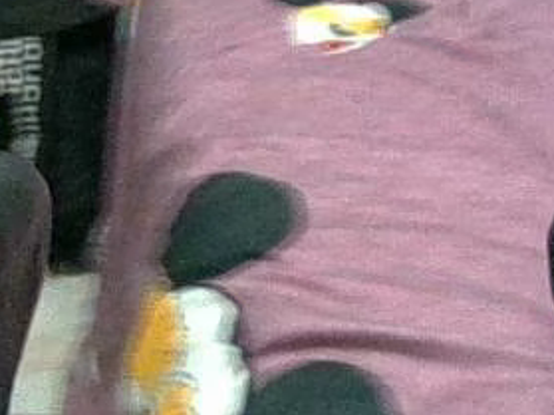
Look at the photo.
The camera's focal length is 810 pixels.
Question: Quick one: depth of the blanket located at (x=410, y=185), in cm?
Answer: 48.7cm

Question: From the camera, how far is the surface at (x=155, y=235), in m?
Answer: 0.530m

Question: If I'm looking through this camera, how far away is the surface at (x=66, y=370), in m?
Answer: 0.934m

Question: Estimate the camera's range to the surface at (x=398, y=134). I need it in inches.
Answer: 21.1in

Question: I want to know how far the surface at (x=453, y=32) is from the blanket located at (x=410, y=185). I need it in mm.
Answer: 228mm

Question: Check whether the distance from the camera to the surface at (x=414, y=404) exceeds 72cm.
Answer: Nope

